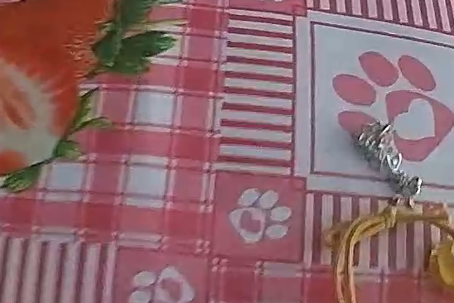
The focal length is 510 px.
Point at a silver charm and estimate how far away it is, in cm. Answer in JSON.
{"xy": [376, 142], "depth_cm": 16.8}
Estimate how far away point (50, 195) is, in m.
0.16
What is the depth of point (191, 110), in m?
0.17
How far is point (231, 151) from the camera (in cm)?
16.9
